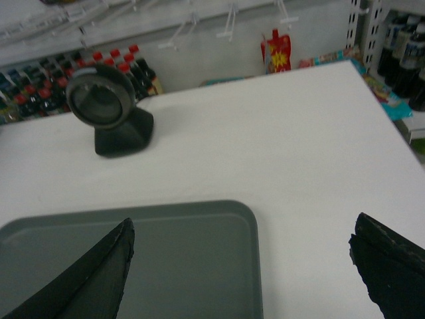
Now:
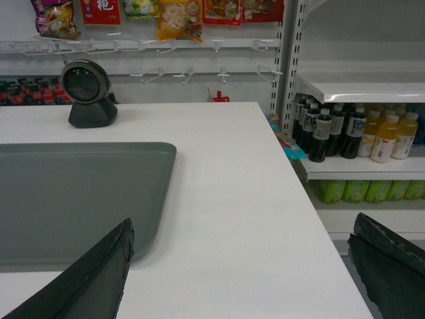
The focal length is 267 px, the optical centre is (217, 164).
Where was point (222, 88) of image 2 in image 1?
[278, 24]
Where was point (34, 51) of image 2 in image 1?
[44, 24]
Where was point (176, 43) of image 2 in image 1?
out of view
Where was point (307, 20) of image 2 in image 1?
out of view
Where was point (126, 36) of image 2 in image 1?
out of view
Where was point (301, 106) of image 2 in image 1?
[398, 29]
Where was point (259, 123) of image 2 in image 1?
[368, 113]
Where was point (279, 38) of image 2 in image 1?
out of view
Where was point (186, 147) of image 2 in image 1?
[265, 192]
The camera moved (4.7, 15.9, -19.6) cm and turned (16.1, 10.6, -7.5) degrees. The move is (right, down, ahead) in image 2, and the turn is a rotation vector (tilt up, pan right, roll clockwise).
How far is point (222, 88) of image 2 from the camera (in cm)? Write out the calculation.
Same point in image 1: (278, 24)
Lens distortion: small
Corrected for the turn = (278, 24) rotated by (-16.1, -10.6, 7.5) degrees = (235, 116)
Shift in y = 116 - 88 = 28 px
Pixels from centre = 116 - 164 = -48 px
Depth = (focal length × move down - pixels from centre × move ahead) / shift = (267 × 15.9 - (-48) × (-19.6)) / 28 = (4245.3 - 940.8) / 28 = 3304.5 / 28 = 118.0 cm
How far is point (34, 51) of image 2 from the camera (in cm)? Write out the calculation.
Same point in image 1: (44, 24)
Lens distortion: small
Corrected for the turn = (44, 24) rotated by (-16.1, -10.6, 7.5) degrees = (7, 73)
Shift in x = 7 - 34 = -27 px
Pixels from centre = 7 - 217 = -210 px
Depth = (focal length × move right - pixels from centre × move ahead) / shift = (267 × 4.7 - (-210) × (-19.6)) / (-27) = (1254.9 - 4116) / (-27) = -2861.1 / (-27) = 106.0 cm
